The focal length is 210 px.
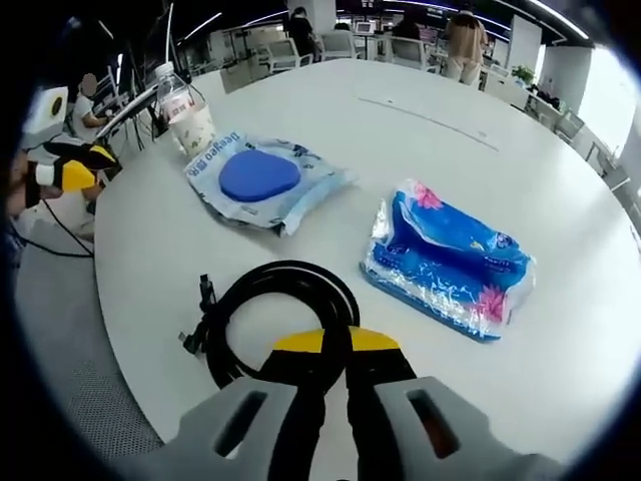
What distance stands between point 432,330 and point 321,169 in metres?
0.179

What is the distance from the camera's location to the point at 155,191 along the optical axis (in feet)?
0.795

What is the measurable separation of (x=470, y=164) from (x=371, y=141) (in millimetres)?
142

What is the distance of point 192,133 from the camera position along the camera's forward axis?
0.733 ft

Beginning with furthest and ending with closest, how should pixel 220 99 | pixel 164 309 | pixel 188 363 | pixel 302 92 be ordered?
pixel 220 99 > pixel 302 92 > pixel 164 309 > pixel 188 363

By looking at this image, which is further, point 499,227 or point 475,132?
point 475,132

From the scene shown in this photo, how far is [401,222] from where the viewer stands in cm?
15.0

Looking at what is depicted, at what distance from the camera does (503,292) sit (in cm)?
12.4

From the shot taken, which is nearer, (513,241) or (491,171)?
(513,241)

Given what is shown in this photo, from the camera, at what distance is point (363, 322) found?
13.4 cm

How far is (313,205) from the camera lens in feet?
0.647

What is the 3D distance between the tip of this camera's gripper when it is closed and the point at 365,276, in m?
0.039

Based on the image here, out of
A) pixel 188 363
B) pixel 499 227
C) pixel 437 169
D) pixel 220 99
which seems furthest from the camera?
pixel 220 99

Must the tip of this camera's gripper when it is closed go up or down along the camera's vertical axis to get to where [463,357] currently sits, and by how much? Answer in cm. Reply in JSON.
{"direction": "down", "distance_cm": 3.2}

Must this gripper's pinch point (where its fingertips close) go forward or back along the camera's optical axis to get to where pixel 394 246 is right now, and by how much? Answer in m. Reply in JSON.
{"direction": "forward", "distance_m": 0.028}

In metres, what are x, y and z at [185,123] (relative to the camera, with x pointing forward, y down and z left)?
(0.206, -0.148, 0.194)

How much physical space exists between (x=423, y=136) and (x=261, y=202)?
24.6 cm

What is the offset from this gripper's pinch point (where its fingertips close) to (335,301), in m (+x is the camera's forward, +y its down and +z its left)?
(0.011, -0.010, 0.008)

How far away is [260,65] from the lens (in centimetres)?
325.0

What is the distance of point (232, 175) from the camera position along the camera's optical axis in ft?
0.719

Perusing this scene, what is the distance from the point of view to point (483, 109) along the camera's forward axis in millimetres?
389

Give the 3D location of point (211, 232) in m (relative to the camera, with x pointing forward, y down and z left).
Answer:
(0.187, -0.001, 0.118)

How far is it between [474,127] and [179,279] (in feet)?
1.675

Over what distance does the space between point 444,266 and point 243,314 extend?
154mm

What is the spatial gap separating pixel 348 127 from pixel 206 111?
0.210m

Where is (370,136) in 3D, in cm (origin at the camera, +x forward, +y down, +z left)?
(27.0, -13.5, -5.4)

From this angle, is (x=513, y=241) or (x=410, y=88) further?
(x=410, y=88)
